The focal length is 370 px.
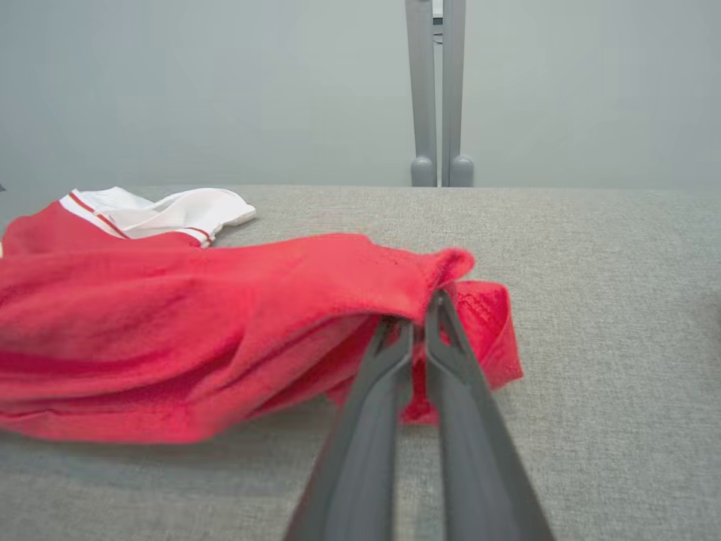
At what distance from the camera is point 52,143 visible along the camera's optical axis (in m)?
0.79

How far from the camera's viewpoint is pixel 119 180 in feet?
2.67

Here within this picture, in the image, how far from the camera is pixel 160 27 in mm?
583

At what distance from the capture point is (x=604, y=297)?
0.21 meters

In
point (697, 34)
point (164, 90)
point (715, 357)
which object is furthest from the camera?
point (164, 90)

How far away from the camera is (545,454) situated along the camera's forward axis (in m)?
0.16

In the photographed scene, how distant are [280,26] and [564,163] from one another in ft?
1.61

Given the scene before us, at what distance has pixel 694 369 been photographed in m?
0.17

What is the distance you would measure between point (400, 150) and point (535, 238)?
420 mm

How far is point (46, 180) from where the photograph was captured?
0.86m

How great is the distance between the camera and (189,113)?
67.5cm

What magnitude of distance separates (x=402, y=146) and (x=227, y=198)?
1.268 feet

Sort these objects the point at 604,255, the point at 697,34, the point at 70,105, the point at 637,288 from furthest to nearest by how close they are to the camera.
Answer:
the point at 70,105 > the point at 697,34 > the point at 604,255 > the point at 637,288

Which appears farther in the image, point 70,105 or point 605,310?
point 70,105

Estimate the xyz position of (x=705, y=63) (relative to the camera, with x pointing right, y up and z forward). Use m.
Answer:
(0.474, 0.287, 0.439)

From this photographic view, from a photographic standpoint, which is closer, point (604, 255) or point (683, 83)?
point (604, 255)

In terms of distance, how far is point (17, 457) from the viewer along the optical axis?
201 mm

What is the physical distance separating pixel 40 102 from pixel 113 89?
16.8 cm

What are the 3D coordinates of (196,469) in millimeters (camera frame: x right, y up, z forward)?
(-76, -93, 180)

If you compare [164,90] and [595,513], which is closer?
[595,513]

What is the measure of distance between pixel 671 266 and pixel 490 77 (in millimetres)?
415

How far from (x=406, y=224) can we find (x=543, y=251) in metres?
0.11

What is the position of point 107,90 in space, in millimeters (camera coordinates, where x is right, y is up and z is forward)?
(-437, 312, 677)
